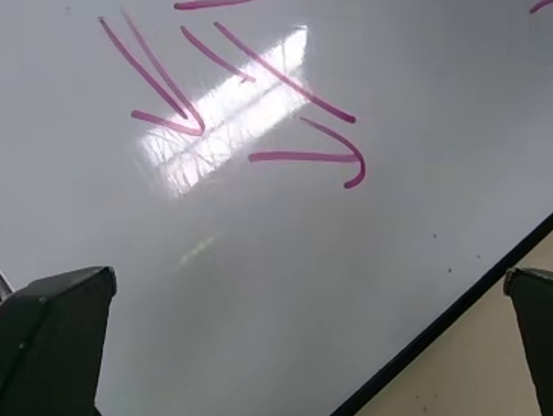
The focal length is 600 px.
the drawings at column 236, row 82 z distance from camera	18.4 centimeters
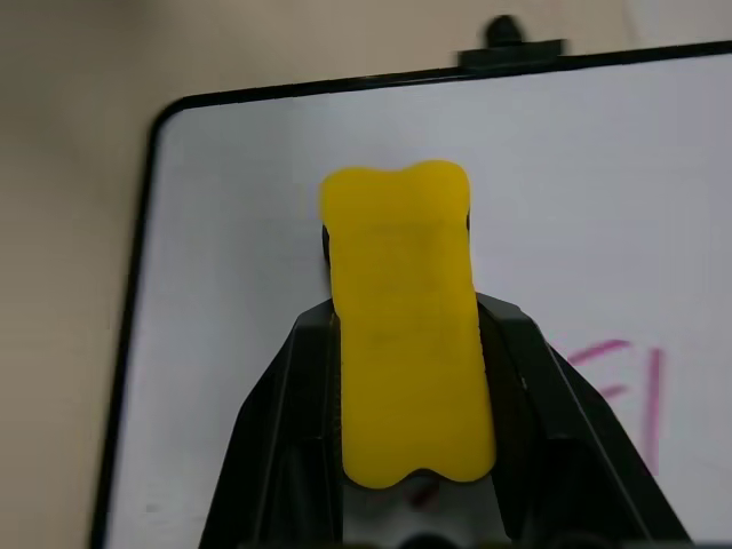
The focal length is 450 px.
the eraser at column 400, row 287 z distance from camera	9.0 centimeters
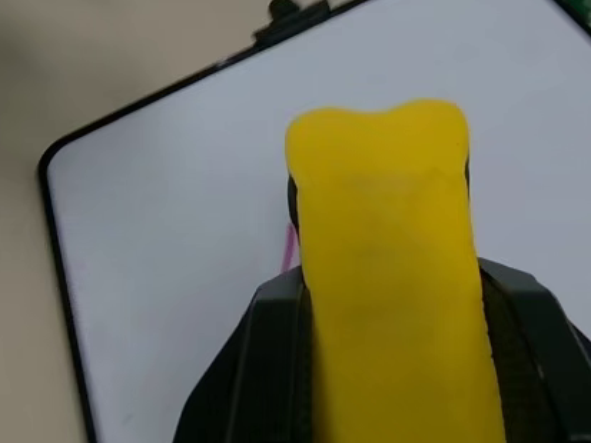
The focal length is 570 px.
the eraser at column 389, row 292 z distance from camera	8.5 centimeters
